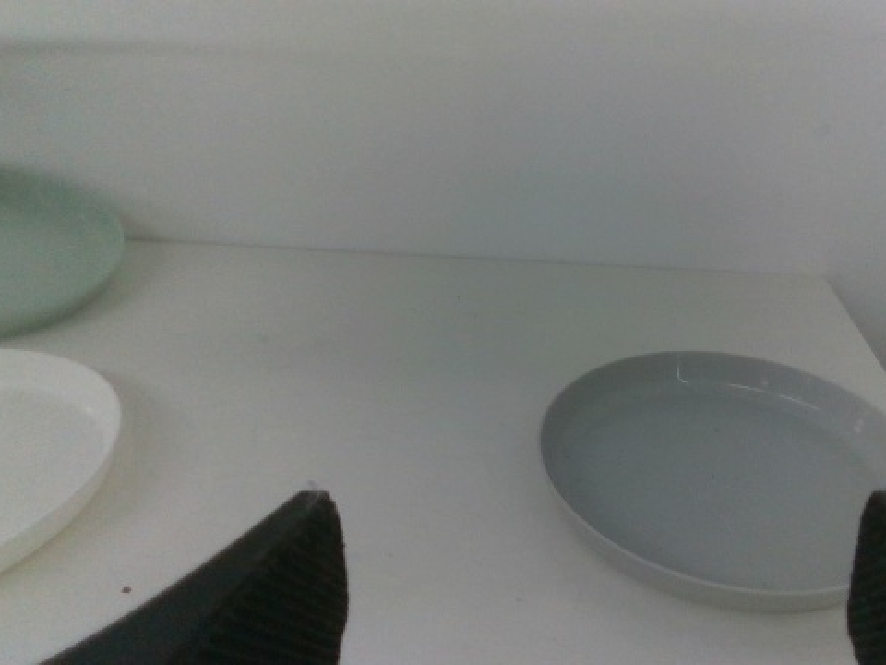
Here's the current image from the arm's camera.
Prompt: How far is the fingertip position from the grey bowl at (731, 470)?
a: 87 mm b: 46 mm c: 308 mm d: 164 mm
Response: c

Prompt: How should I move, left or right, to get my gripper in line with the white bowl at (19, 460)?
a: left b: right
Response: a

Prompt: Suppose you drive the end effector forward by 400 mm. Would you still come up short of the white bowl at (19, 460)?
a: Yes b: No
Response: b

